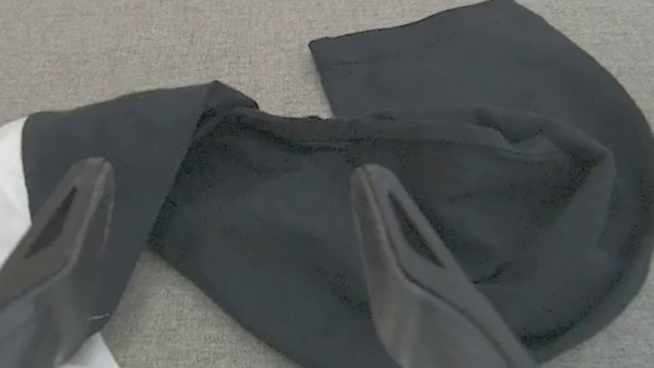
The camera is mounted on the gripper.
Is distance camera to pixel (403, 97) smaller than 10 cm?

Nope

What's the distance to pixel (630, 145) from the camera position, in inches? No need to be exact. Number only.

9

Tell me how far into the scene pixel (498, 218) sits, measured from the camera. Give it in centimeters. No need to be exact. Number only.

22

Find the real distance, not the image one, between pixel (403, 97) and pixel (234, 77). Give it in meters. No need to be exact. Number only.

0.08

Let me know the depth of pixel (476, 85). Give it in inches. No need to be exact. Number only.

10

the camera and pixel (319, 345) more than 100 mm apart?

Yep

